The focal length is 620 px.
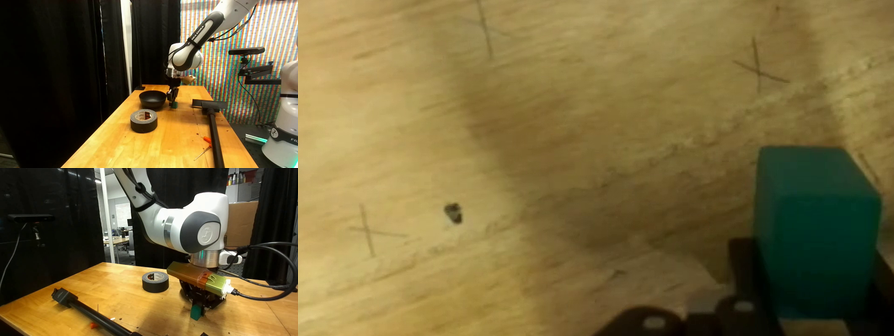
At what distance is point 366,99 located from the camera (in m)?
0.164

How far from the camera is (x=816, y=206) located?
13.0 cm

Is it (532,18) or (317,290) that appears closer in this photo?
(532,18)

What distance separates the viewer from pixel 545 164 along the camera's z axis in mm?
167

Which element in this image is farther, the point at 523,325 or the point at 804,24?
the point at 523,325

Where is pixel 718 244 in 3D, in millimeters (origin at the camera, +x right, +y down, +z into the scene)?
(35, 22, 172)

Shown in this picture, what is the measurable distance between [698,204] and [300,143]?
10.2 cm

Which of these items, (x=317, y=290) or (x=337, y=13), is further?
(x=317, y=290)

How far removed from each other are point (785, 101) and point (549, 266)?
79 millimetres

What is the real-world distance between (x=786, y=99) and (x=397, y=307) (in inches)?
4.81

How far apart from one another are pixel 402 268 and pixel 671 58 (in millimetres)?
93

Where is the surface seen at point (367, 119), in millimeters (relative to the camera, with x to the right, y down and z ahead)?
(-56, -12, 166)

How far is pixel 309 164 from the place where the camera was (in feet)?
0.559

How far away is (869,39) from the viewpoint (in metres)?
0.151

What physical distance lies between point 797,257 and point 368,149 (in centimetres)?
11.0

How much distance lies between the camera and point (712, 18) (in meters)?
0.152

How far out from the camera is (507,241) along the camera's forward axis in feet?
0.573

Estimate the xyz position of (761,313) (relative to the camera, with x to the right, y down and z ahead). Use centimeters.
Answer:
(3.3, 2.9, 12.0)

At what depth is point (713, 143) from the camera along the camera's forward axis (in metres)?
0.162

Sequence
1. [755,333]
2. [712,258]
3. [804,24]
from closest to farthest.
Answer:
[755,333], [804,24], [712,258]

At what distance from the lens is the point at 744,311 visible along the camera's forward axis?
121 mm

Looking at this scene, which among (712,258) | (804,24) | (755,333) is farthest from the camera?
(712,258)

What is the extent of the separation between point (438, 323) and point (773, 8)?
0.127 meters
